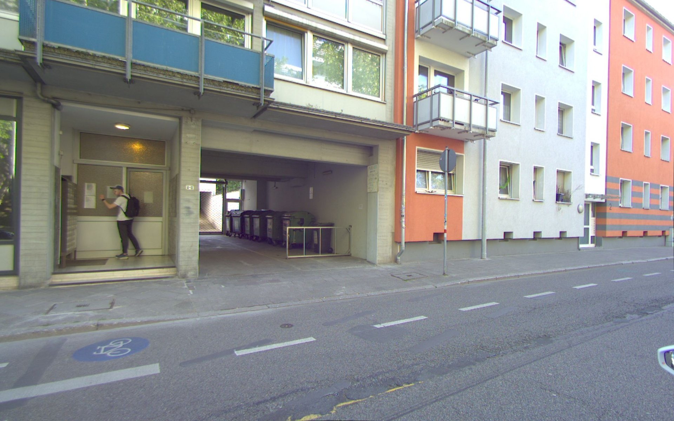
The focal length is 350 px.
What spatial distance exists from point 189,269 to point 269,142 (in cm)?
359

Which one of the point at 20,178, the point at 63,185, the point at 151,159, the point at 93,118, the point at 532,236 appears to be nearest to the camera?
the point at 20,178

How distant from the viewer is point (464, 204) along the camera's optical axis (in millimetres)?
11753

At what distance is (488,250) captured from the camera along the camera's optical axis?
1270 centimetres

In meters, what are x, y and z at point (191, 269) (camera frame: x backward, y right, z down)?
(-7.54, -3.23, 1.19)

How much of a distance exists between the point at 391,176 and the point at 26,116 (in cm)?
826

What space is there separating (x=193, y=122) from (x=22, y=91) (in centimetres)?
281

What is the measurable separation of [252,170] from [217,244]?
3.13 meters

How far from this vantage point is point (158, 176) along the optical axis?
30.9 ft

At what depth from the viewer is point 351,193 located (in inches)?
452

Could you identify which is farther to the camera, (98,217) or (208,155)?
(208,155)

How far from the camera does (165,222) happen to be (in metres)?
9.50

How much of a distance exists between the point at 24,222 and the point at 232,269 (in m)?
3.84

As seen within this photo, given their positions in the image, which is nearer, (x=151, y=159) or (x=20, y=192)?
(x=20, y=192)

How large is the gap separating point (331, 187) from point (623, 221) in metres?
15.9

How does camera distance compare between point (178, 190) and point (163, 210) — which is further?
point (163, 210)

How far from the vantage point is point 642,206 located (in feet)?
62.6

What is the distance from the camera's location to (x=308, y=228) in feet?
44.2

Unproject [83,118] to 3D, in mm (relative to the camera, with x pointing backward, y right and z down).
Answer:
(-7748, -5752, -2029)

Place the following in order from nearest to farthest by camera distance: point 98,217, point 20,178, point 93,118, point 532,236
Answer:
point 20,178
point 93,118
point 98,217
point 532,236

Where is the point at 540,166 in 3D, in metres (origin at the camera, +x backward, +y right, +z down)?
(-14.07, 8.17, -1.82)

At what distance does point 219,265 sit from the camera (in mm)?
8610

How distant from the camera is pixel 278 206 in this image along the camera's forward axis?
56.9 ft
